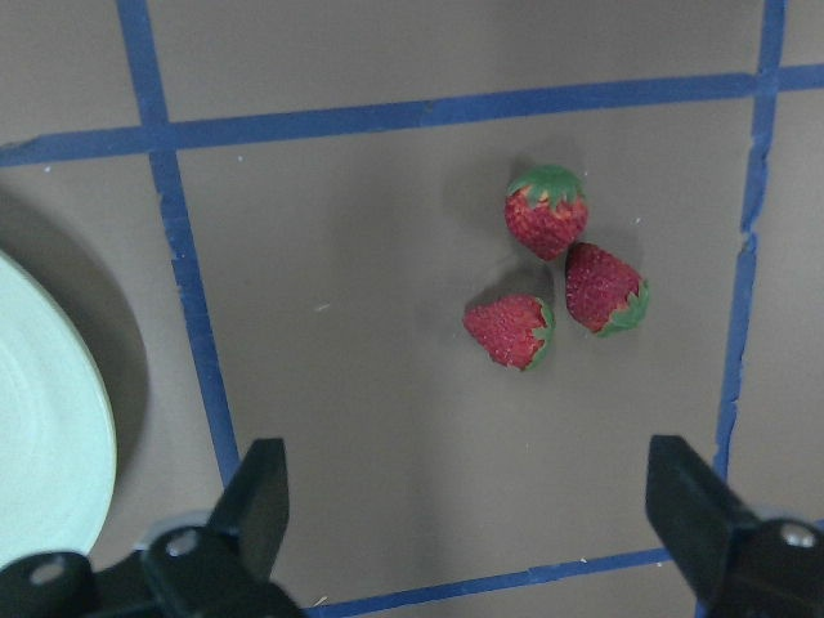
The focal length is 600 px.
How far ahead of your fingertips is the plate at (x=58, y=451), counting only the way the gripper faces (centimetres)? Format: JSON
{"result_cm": 7.1}
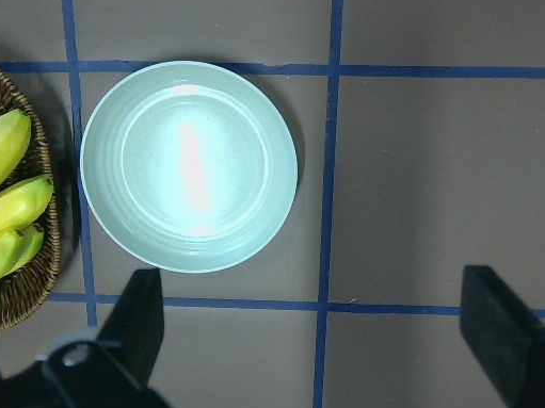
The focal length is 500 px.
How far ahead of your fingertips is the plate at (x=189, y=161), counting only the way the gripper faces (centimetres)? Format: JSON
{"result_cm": 30.7}
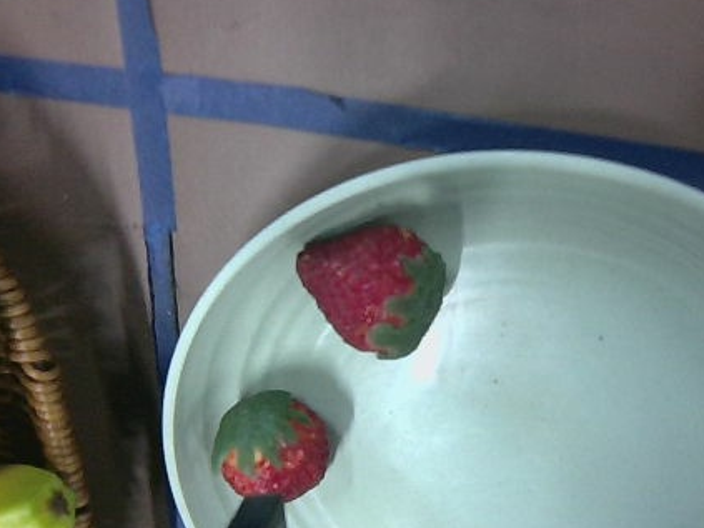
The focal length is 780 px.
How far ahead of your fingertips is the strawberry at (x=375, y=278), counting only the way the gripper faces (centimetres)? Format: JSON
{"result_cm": 2.7}
